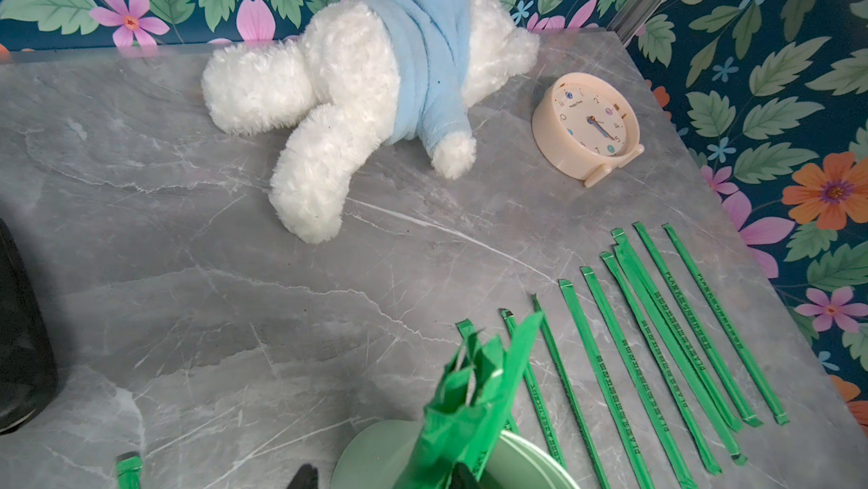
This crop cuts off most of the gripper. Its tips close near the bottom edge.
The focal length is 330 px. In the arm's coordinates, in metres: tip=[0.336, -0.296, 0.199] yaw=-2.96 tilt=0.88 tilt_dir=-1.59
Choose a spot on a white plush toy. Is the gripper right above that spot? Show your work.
White plush toy: pixel (363, 97)
Spot straight below the gripper: (337, 452)
Gap right in the picture ≈ 0.000 m
Gap up in the picture ≈ 0.249 m
Picture right, in the arm's axes = (cos(yaw), sin(yaw)) = (cos(-2.96), sin(-2.96)) = (-0.984, -0.181)
Picture up, in the arm's axes = (-sin(yaw), cos(yaw)) = (0.181, -0.984)
Move = gap right × picture right + gap up × picture up = 0.000 × (-0.984, -0.181) + 0.249 × (0.181, -0.984) = (0.045, -0.245) m
Goal = tip + move = (0.336, -0.296) + (0.045, -0.245) = (0.381, -0.541) m
Distance to move = √(0.045² + (-0.245)²) = 0.249 m
Lined up (within 0.02 m)? 0.249 ≥ 0.02, so no
